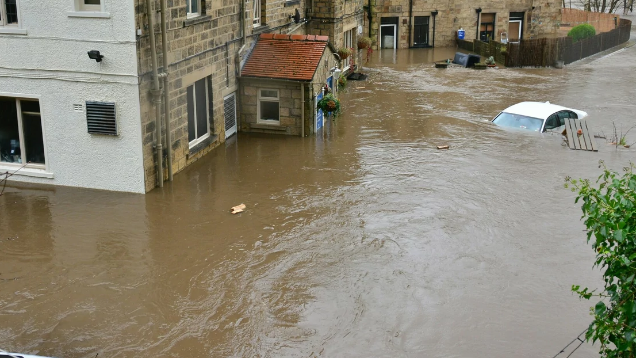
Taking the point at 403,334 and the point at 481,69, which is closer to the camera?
the point at 403,334

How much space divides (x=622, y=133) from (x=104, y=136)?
590 inches

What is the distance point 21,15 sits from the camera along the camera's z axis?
1442 cm

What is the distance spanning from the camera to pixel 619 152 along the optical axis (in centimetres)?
1945

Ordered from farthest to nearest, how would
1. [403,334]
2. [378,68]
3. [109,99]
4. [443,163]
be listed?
[378,68]
[443,163]
[109,99]
[403,334]

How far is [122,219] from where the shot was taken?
13.9 meters

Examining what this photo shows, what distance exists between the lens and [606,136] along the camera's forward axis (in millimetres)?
21178

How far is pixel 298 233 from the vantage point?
529 inches

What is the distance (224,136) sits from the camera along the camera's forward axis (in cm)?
1960

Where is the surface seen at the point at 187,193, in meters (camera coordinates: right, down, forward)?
(-2.83, 0.32, 15.31)

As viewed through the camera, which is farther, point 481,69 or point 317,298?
point 481,69

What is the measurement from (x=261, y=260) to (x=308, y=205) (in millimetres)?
2855

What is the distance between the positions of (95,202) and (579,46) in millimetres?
28707

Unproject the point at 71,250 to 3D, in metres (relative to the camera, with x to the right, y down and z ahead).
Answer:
(-4.39, 1.26, 12.56)

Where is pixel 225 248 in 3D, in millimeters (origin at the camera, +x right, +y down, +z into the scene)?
(-1668, 1245, 12744)

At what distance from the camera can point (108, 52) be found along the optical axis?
558 inches

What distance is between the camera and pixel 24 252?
12.4m

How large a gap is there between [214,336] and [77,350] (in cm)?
183

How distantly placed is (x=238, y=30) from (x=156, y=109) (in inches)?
224

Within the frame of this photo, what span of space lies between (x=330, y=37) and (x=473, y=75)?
784 centimetres

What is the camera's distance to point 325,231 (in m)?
13.6

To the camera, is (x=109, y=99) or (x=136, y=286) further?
(x=109, y=99)

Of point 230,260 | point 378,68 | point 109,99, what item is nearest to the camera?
point 230,260
